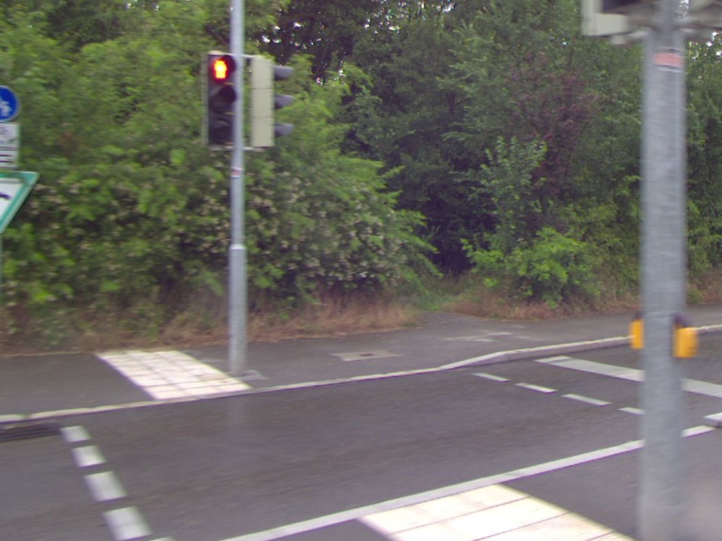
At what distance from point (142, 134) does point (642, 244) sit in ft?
30.6

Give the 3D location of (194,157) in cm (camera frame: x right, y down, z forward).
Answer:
(-247, -165, 1142)

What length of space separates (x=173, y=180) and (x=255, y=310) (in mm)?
2106

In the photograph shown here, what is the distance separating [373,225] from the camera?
1188cm

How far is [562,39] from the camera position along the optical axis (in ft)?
42.9

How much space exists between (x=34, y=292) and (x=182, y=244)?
2021 mm

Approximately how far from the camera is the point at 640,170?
321 centimetres

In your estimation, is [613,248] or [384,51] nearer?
[613,248]

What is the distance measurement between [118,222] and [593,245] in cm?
894

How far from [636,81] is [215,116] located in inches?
205

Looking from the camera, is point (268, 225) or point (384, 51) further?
point (384, 51)

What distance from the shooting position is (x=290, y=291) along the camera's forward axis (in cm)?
1154

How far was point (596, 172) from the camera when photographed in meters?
14.7

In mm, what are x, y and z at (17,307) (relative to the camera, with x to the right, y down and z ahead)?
(-4221, 419, 9779)

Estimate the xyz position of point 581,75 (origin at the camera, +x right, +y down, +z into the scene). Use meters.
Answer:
(4.06, -3.44, 13.16)

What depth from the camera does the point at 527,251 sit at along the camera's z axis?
12.9 meters

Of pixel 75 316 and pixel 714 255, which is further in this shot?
pixel 714 255

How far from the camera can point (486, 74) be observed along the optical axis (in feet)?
45.5

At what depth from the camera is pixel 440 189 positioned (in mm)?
20011

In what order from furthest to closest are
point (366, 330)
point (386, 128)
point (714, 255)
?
point (386, 128) > point (714, 255) > point (366, 330)

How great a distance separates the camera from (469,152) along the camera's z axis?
769 inches

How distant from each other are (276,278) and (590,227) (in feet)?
21.9

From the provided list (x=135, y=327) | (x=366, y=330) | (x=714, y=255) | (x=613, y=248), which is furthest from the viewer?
(x=714, y=255)
